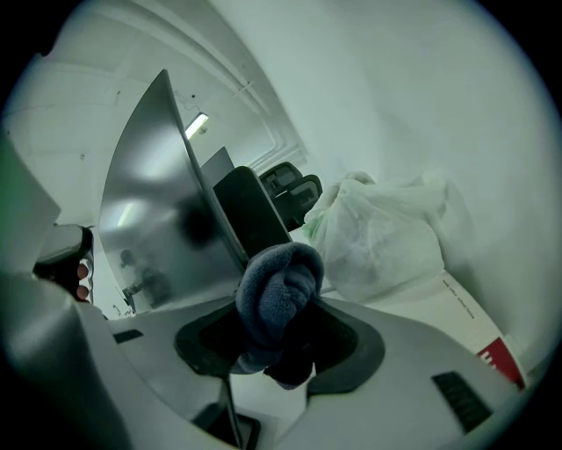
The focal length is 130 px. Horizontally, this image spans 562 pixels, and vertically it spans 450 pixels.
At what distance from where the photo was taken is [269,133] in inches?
90.93

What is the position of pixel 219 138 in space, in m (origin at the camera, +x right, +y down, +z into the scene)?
(-1.521, -2.224, 2.701)

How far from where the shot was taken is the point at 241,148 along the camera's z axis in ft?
9.38

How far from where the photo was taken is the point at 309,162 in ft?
9.02

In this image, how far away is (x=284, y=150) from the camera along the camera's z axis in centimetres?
260.8

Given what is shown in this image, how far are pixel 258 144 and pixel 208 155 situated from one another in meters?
1.45

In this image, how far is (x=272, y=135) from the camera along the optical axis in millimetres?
2315

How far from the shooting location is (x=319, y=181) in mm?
837

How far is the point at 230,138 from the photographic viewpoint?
9.045 ft

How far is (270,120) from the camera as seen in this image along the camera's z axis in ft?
7.74

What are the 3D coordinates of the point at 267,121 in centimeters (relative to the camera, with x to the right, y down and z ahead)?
(-29.0, -223.3, 230.5)

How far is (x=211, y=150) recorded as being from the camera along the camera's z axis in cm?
293.2

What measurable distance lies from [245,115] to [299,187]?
2.87m

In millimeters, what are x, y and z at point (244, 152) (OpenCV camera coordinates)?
(-893, -1866, 2899)
